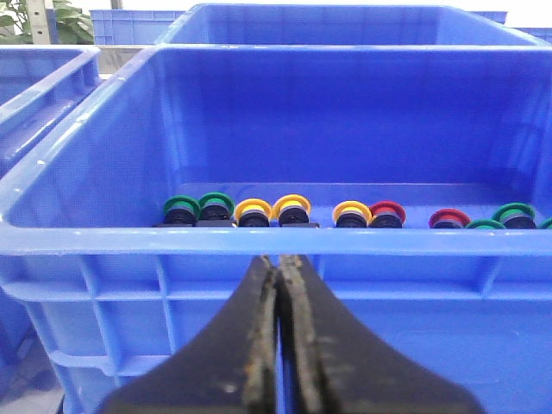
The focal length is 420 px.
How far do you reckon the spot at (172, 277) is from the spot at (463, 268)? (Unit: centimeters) 12 cm
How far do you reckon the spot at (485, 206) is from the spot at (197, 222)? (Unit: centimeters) 31 cm
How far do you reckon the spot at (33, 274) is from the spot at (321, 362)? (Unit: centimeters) 15 cm
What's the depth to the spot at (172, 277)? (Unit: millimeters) 175 mm
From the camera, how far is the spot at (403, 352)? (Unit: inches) 8 in
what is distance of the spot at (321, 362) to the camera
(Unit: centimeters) 6 cm
